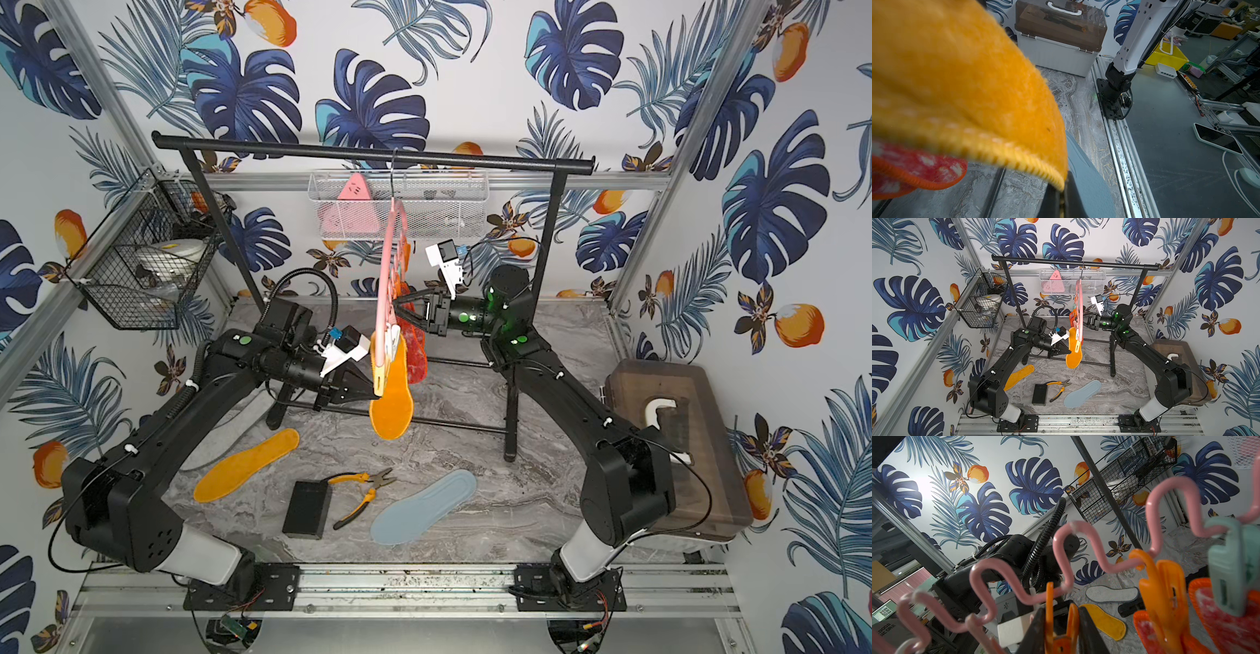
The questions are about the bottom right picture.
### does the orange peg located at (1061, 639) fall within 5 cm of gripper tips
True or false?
true

